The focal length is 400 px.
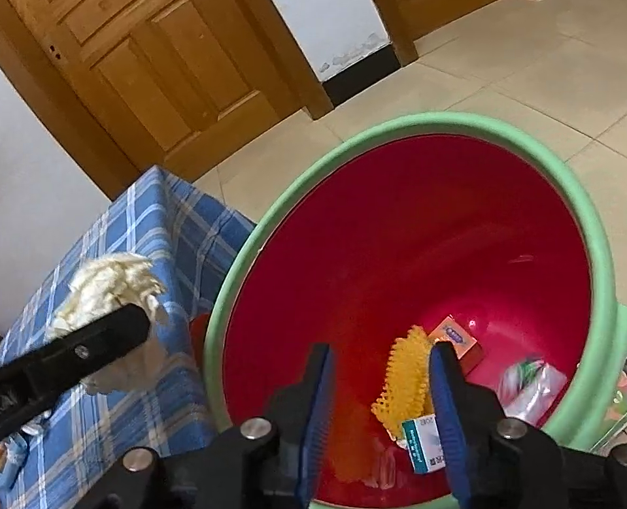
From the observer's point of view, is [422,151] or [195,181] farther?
[195,181]

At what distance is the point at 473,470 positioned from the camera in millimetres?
65

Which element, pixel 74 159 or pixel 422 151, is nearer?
pixel 422 151

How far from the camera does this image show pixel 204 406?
0.20 meters

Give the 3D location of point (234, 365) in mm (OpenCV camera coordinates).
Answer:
(-55, 74, 262)

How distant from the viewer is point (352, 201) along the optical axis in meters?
0.31

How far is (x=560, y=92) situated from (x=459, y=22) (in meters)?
0.93

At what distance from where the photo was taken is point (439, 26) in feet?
5.62

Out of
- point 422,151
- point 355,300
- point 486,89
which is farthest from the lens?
point 486,89

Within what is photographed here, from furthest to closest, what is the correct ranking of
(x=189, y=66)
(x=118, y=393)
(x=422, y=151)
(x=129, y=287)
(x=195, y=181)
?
(x=195, y=181) > (x=189, y=66) > (x=422, y=151) > (x=118, y=393) > (x=129, y=287)

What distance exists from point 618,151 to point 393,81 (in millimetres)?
1005

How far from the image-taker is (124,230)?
0.38 meters

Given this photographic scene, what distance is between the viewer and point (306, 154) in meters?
1.49

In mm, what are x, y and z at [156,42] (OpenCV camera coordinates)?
(-699, -878, 1444)

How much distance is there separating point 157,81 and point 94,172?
1.536 feet

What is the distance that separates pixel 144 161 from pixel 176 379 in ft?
5.76

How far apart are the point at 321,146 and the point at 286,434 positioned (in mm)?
1461

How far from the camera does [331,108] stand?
1.62 meters

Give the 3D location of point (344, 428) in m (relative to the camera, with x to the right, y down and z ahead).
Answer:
(0.024, 0.158, 0.341)

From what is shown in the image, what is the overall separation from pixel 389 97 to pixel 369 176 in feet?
4.34

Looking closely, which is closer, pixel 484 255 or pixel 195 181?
pixel 484 255

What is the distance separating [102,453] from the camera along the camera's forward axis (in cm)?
20.2

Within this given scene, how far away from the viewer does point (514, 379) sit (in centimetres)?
34.6
